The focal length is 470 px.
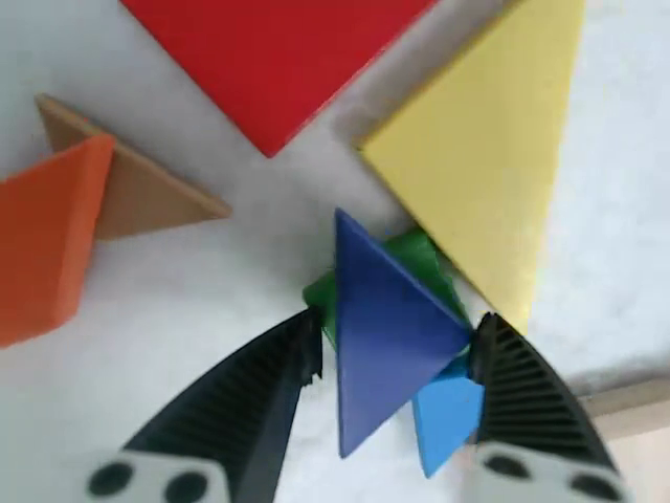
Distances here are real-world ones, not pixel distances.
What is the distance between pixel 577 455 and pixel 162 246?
0.330ft

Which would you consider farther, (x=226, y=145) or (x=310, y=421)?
(x=310, y=421)

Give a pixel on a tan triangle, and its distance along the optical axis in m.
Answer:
[141, 188], 0.106 m

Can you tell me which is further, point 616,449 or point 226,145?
point 616,449

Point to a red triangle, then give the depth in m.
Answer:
(271,53), 0.101 m

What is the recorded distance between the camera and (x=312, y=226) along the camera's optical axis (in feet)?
0.40

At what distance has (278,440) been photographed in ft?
0.33

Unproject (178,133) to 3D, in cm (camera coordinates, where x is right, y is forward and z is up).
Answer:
(-4.0, 11.3, 2.8)

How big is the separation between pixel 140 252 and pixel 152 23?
54mm

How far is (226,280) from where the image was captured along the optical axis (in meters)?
0.12

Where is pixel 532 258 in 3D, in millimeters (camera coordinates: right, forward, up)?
(48, 121, -2)

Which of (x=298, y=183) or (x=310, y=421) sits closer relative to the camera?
(x=298, y=183)

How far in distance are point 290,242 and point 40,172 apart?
56 mm

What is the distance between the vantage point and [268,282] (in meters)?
0.13

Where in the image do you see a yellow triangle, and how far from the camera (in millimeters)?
[482,156], 111 millimeters

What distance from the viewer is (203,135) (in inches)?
4.46

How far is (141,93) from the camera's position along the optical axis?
0.359ft

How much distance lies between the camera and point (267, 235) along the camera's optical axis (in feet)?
0.40

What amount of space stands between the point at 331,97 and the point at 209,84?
26 millimetres

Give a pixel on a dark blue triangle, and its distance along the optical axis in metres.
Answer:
[383, 325], 0.111 metres

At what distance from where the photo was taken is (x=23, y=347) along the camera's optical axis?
0.410 feet
